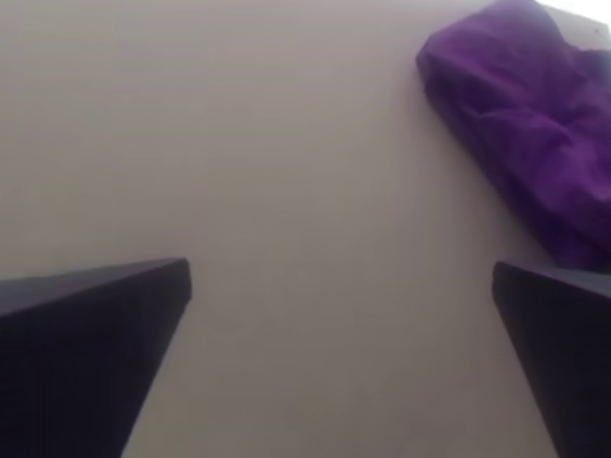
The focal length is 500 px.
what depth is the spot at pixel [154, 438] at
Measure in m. Approximately 0.332 m.
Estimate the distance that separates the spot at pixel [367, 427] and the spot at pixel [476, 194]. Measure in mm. Approximately 212 mm.
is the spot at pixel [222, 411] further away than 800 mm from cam No.
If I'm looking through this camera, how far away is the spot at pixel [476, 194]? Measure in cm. Approximately 40.3 cm.
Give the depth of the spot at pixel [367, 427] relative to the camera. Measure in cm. Approximately 34.2 cm.
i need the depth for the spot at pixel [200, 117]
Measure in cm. Approximately 41.9 cm.
